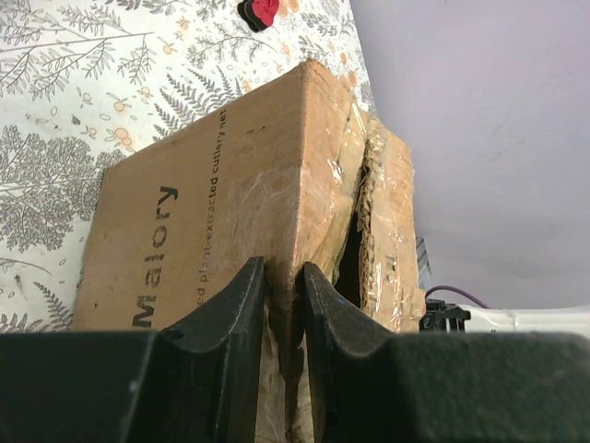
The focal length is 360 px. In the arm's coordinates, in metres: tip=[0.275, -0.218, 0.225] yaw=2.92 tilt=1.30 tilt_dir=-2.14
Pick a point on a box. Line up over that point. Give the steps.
Box: pixel (263, 179)
Spot straight below the gripper: (97, 287)
Offset right in the image: about -0.014 m, ignoring height (the point only appears right of the landing spot because of the viewpoint)
Offset up in the image: about 0.035 m
Image right, in the arm's axes = (cos(yaw), sin(yaw)) = (cos(2.92), sin(2.92)) = (-0.976, 0.220)
Image up, in the arm's axes = (-sin(yaw), cos(yaw)) = (-0.220, -0.976)
Move = offset right * image right + offset up * image up = -0.014 * (-0.976, 0.220) + 0.035 * (-0.220, -0.976) = (0.006, -0.037) m
New position = tip + move = (0.275, -0.218) + (0.006, -0.037) = (0.281, -0.255) m
Length of the move = sqrt(0.006^2 + (-0.037)^2) = 0.037 m
Lined up already (within 0.02 m)? 0.037 >= 0.02, so no
